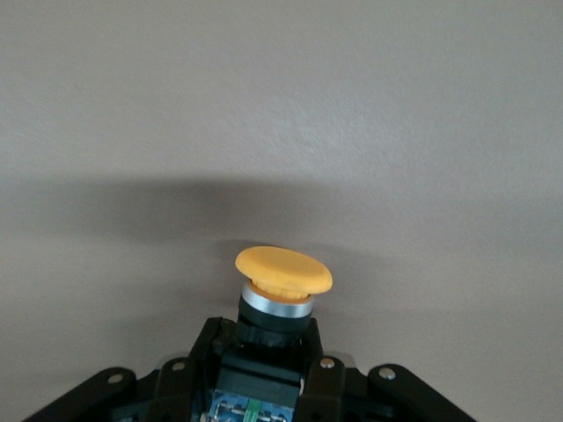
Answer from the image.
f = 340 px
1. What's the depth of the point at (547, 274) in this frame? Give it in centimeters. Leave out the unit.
18.7
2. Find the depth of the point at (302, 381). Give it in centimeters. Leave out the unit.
13.2
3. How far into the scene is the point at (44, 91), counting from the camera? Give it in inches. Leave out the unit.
6.4
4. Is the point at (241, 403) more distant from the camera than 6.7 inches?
No
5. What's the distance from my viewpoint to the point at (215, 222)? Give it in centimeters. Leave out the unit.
17.4
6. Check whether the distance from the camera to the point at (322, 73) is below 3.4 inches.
No
